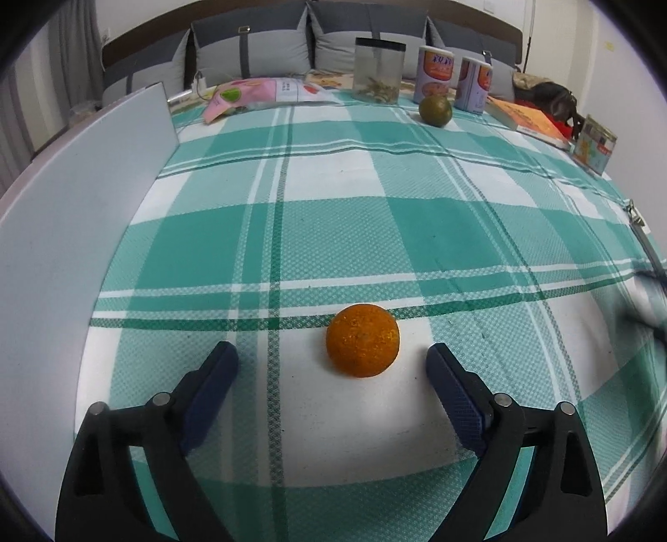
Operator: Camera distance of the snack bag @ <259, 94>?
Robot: 307 millimeters
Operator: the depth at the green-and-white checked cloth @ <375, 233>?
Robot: 161 millimeters
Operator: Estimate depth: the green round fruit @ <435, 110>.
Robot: 273 millimeters
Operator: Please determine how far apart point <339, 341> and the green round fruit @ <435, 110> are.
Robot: 333 millimeters
